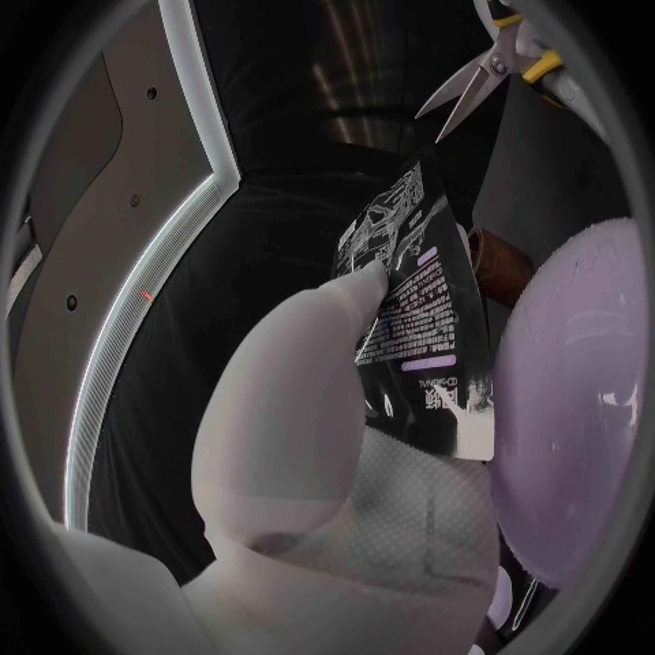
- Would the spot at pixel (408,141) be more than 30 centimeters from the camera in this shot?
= Yes.
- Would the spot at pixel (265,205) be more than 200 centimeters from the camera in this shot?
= No.
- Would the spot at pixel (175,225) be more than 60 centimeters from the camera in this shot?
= Yes.
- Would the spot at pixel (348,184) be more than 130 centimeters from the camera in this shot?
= No.
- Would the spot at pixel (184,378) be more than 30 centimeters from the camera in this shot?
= Yes.
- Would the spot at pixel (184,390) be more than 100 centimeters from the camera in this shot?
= No.
